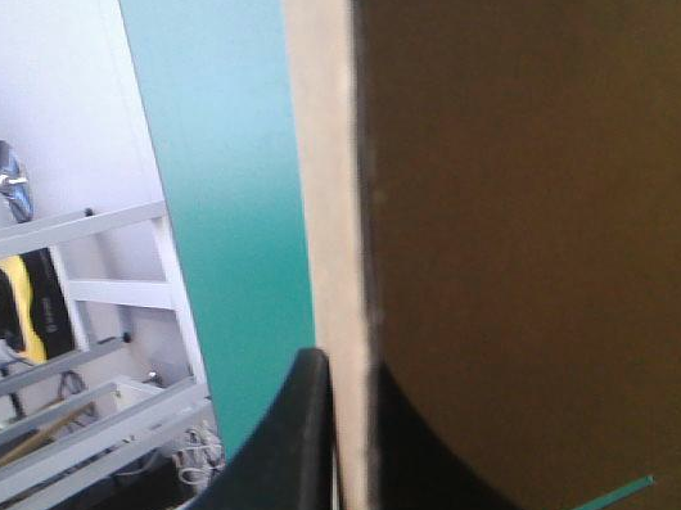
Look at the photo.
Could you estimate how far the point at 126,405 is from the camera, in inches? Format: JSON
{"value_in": 97.5}
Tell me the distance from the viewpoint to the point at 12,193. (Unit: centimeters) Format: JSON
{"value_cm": 313.5}
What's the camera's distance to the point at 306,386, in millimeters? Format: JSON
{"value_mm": 101}
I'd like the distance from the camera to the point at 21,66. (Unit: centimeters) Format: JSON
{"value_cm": 267.5}
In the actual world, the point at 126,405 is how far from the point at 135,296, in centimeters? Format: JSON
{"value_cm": 56.0}
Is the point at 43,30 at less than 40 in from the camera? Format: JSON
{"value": false}
